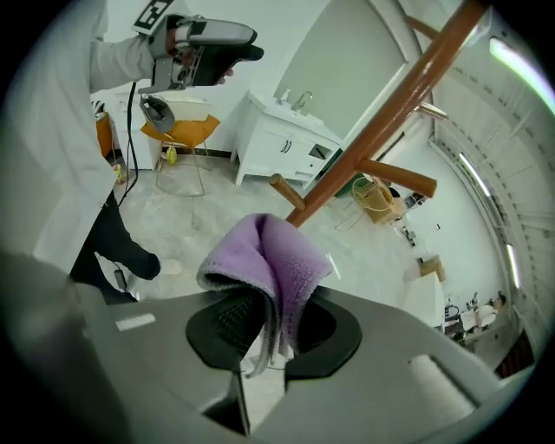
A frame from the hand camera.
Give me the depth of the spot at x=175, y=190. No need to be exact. 94 centimetres
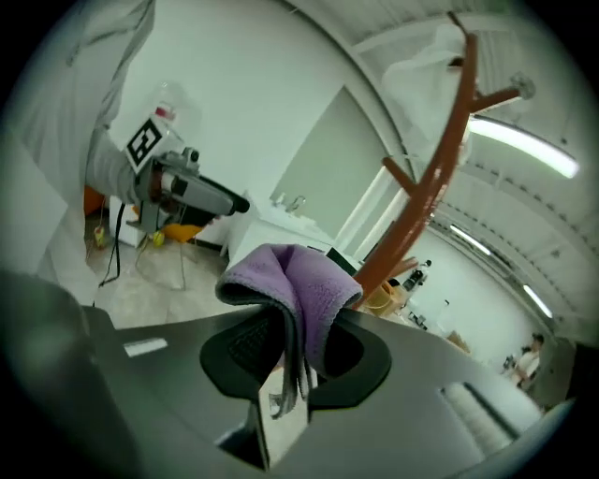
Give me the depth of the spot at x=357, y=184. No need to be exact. 202 centimetres
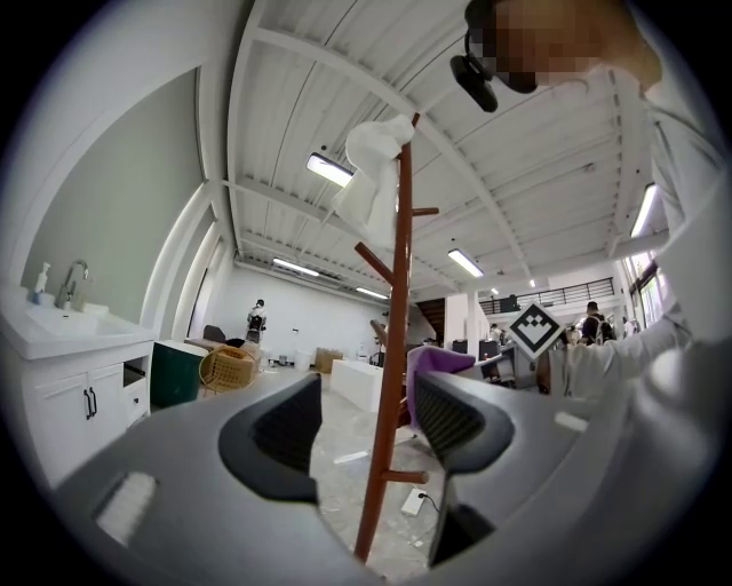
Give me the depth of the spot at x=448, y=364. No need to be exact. 26 centimetres
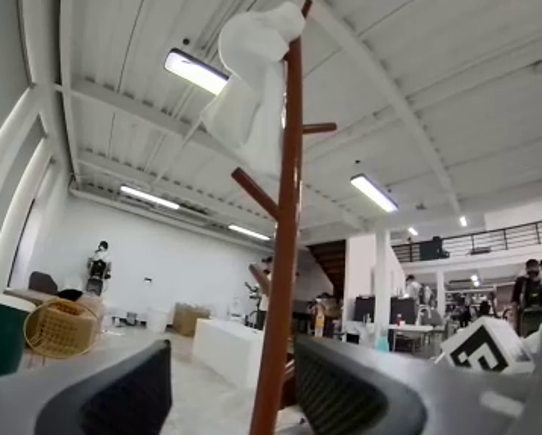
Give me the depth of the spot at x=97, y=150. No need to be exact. 300 centimetres
